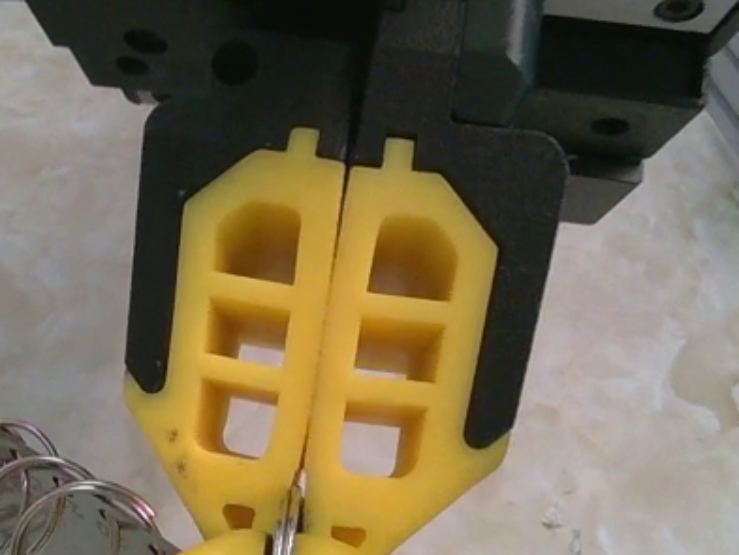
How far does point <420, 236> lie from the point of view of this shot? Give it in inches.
Roughly 3.9 in.
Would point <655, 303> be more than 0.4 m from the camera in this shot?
No
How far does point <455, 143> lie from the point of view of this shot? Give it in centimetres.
Its depth is about 9.4 cm.
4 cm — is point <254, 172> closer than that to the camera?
No
